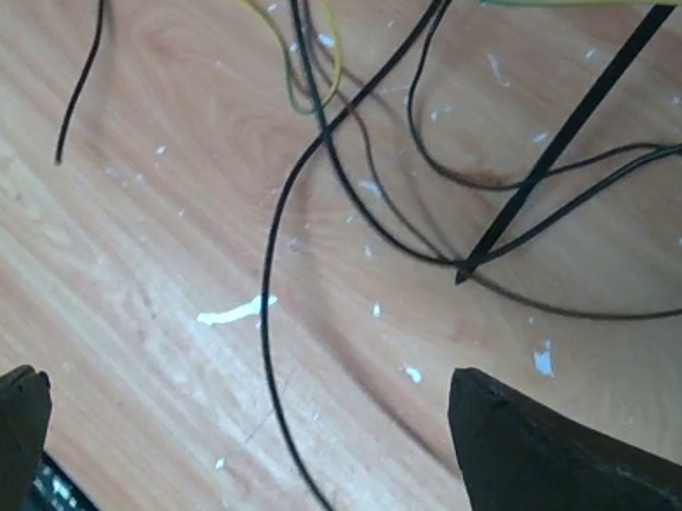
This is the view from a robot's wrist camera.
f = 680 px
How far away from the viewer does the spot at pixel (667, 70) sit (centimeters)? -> I'd estimate 22.7 centimeters.
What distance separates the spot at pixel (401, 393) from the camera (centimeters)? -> The depth is 24.6 centimeters.
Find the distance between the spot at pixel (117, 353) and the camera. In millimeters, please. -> 276 millimeters.
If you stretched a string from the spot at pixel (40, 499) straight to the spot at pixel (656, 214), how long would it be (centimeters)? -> About 27.5 centimeters, straight-line.
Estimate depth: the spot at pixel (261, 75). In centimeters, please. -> I'd estimate 26.1 centimeters.
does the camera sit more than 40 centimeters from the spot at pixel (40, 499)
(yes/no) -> No.
